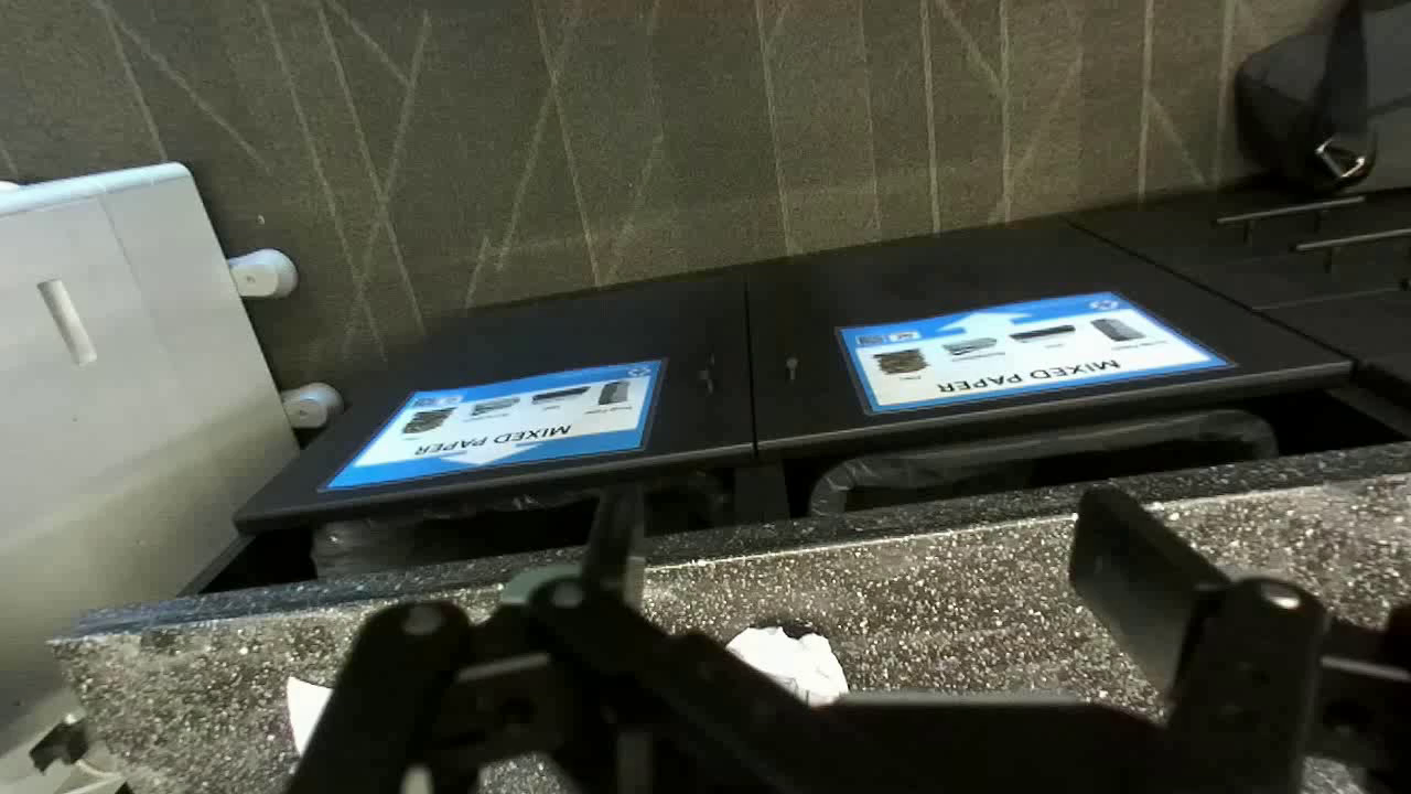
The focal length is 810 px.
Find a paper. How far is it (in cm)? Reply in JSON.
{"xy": [1080, 340], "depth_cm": 72.7}
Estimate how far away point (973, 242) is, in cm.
110.6
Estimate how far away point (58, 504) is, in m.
0.90
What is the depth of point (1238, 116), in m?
1.14
